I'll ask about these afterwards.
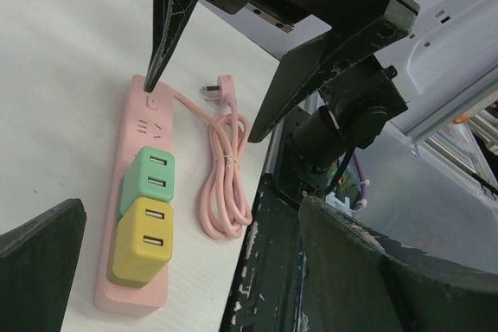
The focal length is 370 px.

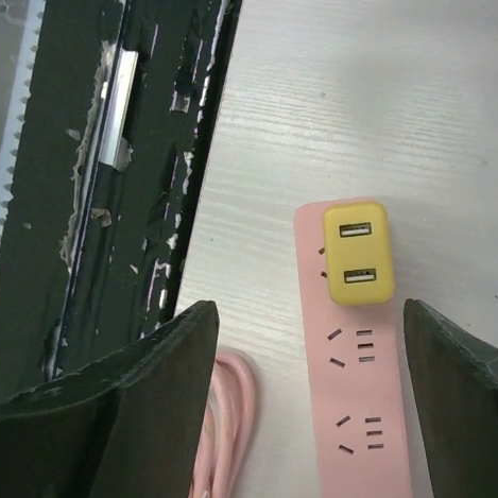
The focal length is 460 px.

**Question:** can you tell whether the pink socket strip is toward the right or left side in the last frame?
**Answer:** Right.

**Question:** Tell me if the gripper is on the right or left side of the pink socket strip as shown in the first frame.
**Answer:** Right.

